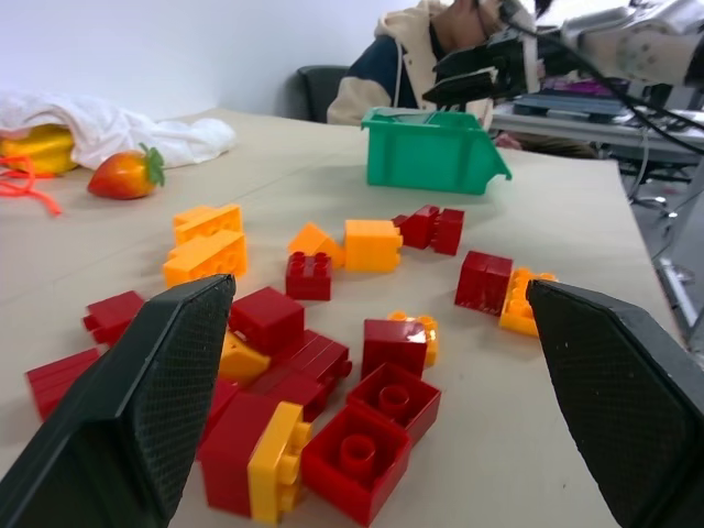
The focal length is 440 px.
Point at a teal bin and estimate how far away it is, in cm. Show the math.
Location: (460, 164)
Edge pixels: (368, 147), (500, 155)
Apparent span = √((500 - 368)² + (155 - 147)²) = 132 px
True span ≈ 16.1 cm
Depth = focal length · true span / apparent span = 440 · 16.1 / 132 = 53.7 cm
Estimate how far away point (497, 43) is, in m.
0.415
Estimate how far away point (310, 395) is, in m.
0.201
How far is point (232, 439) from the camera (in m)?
0.157
